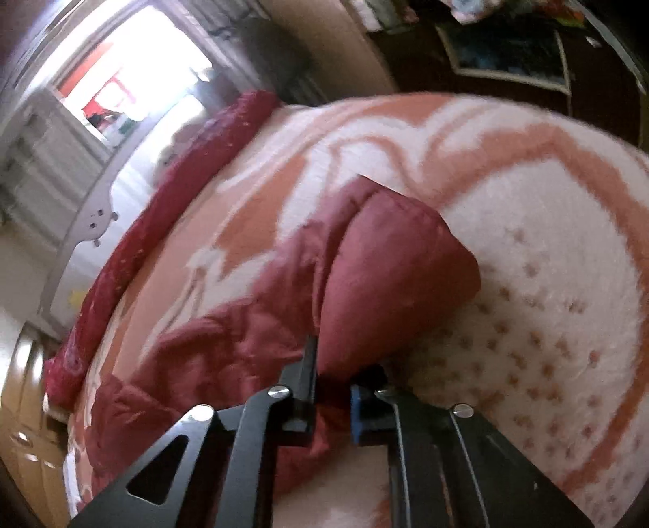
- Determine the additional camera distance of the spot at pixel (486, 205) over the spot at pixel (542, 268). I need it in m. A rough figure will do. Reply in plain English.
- The difference in camera distance, the spot at pixel (486, 205) minus the spot at pixel (542, 268), is 0.03 m.
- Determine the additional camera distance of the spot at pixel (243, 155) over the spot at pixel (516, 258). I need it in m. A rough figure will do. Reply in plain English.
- The difference in camera distance, the spot at pixel (243, 155) minus the spot at pixel (516, 258), is 0.42 m.
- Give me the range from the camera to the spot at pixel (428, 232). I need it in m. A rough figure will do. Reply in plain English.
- By my estimate, the spot at pixel (428, 232) is 0.09 m from the camera.
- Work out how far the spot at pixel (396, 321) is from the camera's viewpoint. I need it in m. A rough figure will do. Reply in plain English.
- The spot at pixel (396, 321) appears at a camera distance of 0.09 m.
